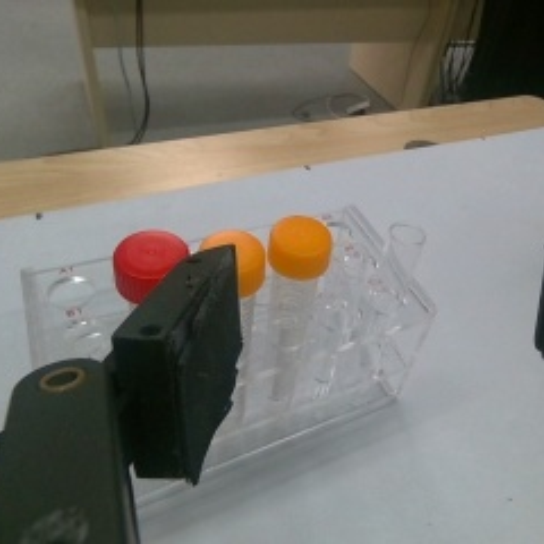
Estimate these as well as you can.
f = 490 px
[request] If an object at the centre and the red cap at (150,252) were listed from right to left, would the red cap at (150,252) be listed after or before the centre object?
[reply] after
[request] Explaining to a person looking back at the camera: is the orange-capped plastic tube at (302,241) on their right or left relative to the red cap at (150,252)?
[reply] left
